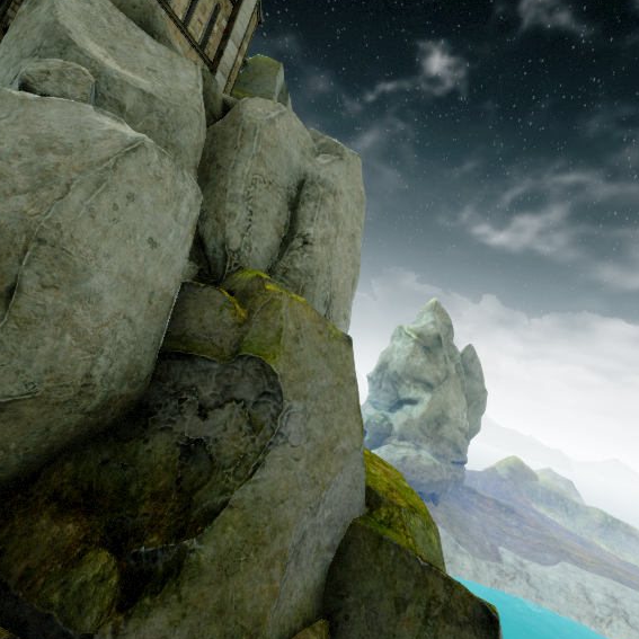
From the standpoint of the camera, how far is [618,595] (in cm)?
3682

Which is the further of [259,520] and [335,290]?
[335,290]

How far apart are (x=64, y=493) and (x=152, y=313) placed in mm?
3317

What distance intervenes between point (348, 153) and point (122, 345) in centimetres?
1323

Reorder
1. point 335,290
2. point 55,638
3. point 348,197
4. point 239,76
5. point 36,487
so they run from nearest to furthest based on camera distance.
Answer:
1. point 55,638
2. point 36,487
3. point 335,290
4. point 348,197
5. point 239,76

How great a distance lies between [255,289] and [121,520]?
5.58m

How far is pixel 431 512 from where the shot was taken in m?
42.4

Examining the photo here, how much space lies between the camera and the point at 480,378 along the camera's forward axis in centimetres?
6605

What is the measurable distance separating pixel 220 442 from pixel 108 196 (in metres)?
4.89

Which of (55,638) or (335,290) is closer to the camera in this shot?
(55,638)

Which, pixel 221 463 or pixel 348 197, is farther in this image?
pixel 348 197

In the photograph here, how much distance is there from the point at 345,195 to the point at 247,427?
11309 millimetres

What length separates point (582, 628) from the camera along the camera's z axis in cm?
3401

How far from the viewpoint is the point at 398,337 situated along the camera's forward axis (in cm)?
6262

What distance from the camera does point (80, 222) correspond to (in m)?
5.01

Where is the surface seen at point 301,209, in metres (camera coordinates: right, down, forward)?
(-0.67, -4.00, 12.90)

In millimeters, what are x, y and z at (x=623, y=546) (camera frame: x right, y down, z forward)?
(45076, 33553, 56223)

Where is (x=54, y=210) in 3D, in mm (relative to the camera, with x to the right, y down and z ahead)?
(-3638, -1503, 4778)

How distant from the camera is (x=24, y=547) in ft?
17.4

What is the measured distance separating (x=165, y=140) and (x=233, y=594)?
32.6 ft

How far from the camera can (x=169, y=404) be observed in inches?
294

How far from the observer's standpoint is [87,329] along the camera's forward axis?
18.3ft

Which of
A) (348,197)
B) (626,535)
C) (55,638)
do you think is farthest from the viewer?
(626,535)
